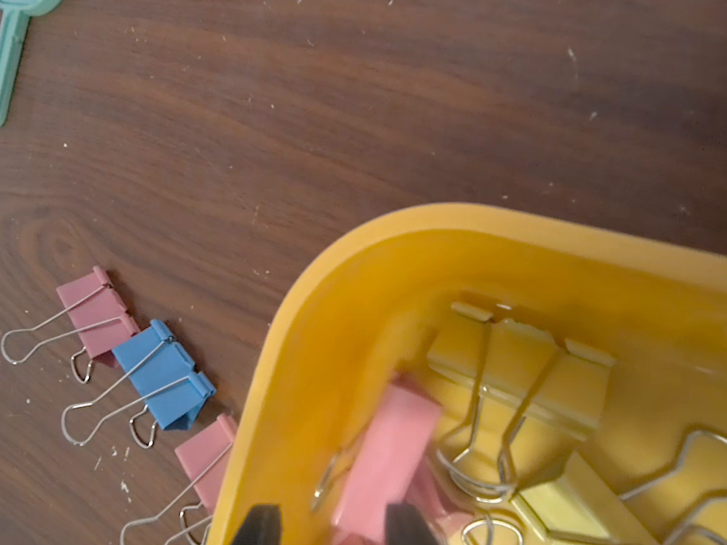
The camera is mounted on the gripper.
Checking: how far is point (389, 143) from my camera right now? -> Approximately 18.5 cm.
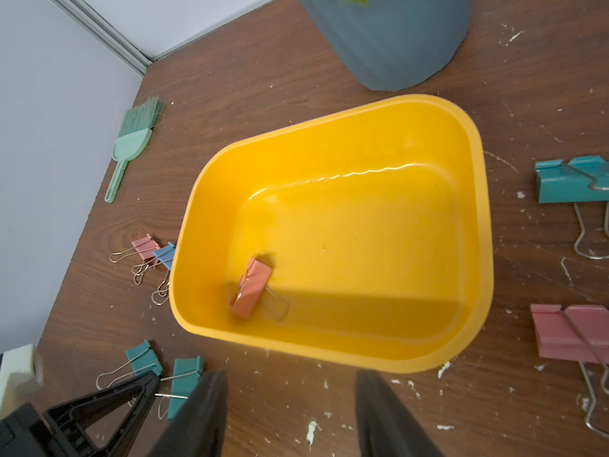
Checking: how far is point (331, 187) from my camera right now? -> Approximately 29.4 cm.
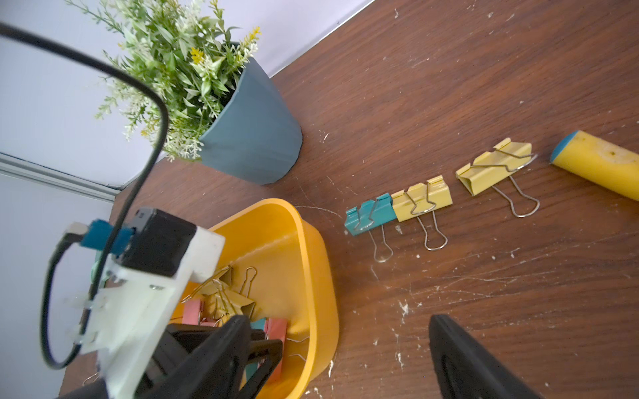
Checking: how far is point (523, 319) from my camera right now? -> Approximately 16.2 cm.
